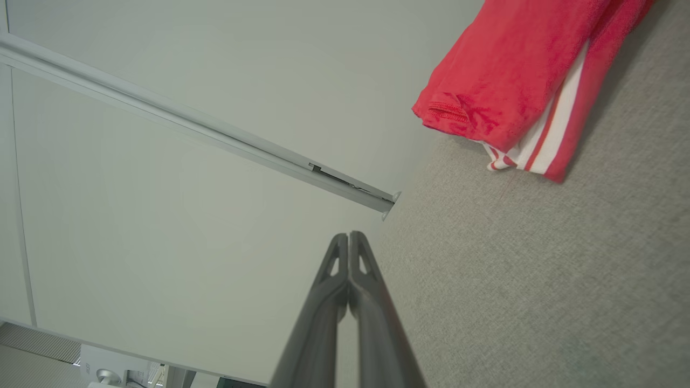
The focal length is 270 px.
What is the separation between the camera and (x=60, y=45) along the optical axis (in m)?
0.581

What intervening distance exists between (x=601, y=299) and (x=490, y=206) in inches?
4.03

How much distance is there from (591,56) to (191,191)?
0.838m

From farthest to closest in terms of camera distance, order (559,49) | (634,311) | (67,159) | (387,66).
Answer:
(67,159) → (387,66) → (559,49) → (634,311)

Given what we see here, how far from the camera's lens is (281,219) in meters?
0.802

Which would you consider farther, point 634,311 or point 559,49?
point 559,49

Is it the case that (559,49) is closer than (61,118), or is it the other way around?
(559,49)

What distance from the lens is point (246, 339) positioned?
1011 mm

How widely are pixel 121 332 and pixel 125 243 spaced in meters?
0.419

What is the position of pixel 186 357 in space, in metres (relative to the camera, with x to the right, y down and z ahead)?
(-0.627, 0.575, 1.043)

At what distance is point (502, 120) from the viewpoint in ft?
0.619

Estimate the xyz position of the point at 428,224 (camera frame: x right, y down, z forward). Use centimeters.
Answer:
(9.3, 1.2, 29.4)

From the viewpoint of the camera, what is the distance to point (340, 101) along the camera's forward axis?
655 millimetres

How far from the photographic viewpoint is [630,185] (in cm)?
13.0

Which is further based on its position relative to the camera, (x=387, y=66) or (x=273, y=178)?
(x=273, y=178)

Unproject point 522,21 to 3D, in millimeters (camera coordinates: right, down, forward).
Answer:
(134, -144, 192)

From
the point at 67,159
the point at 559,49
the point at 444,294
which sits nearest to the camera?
the point at 559,49

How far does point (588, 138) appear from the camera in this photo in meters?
0.161

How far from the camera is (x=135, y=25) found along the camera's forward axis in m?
0.572

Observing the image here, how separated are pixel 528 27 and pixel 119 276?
116.8 cm

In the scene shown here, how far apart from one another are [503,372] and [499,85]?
0.660 ft

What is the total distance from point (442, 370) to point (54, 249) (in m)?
1.182

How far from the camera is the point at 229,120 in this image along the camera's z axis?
26.44 inches
